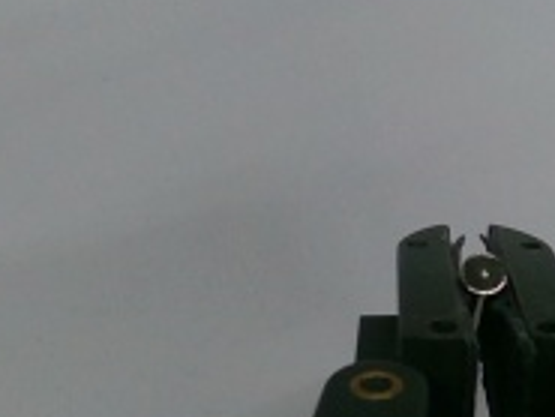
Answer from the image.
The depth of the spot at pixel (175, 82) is 0.18 meters.
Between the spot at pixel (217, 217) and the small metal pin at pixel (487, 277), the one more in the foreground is the small metal pin at pixel (487, 277).
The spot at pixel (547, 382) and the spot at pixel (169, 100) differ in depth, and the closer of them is the spot at pixel (547, 382).
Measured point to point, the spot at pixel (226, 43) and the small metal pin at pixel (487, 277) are 0.11 meters apart.
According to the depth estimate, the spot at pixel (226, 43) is 0.18 meters from the camera.
